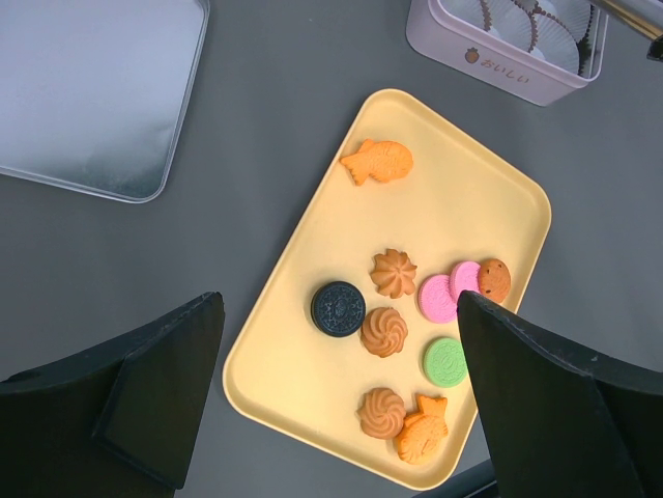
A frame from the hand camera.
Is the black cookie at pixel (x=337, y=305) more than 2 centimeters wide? Yep.
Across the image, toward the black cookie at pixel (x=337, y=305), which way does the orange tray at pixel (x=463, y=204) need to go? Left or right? Left.
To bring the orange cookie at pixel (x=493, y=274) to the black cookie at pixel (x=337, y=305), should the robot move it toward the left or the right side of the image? Left.
